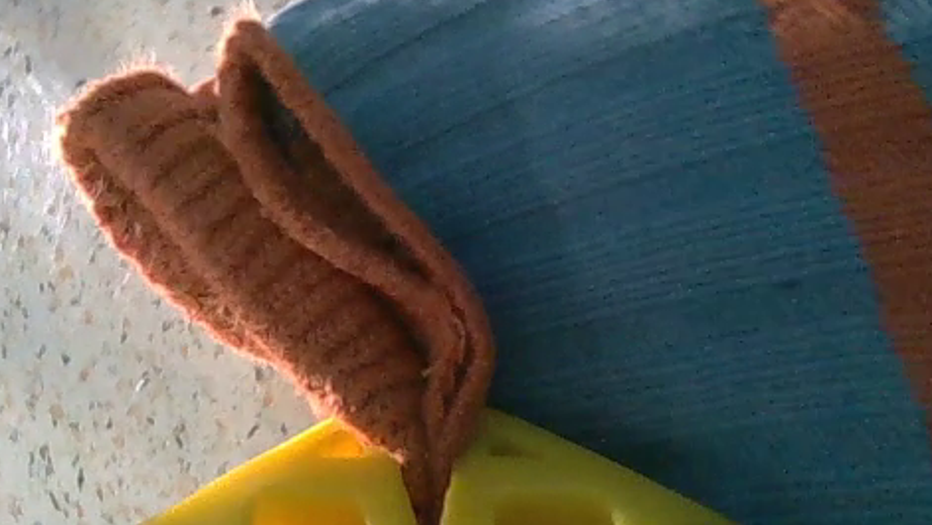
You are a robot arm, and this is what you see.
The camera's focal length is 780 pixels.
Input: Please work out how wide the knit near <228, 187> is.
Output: 24 millimeters
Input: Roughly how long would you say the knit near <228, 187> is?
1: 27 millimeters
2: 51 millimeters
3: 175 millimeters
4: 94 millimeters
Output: 2: 51 millimeters
